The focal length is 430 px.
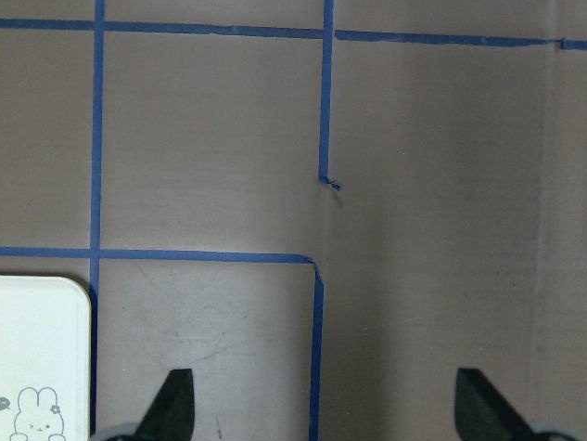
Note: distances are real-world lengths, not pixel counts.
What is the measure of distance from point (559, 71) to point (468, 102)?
106mm

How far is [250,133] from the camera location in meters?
0.459

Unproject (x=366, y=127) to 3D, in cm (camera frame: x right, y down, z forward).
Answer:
(7.8, -9.9, 46.1)

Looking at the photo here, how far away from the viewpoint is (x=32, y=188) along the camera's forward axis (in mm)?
455

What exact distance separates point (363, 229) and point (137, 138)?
0.849 feet

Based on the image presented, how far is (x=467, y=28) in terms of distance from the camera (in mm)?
461

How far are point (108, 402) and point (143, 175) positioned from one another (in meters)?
0.248

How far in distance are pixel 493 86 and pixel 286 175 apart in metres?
0.244

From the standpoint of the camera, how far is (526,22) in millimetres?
462

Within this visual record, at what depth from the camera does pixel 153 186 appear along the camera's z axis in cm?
45.8

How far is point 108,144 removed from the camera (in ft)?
1.496

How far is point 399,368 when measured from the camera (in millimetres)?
469

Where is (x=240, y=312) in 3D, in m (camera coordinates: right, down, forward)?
(-0.057, 0.099, 0.464)

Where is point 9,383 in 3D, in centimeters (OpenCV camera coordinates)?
(-30.4, 17.5, 45.9)

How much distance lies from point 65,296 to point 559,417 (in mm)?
557

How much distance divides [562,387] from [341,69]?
427 millimetres

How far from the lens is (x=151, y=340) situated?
0.463m

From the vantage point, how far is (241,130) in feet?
1.504
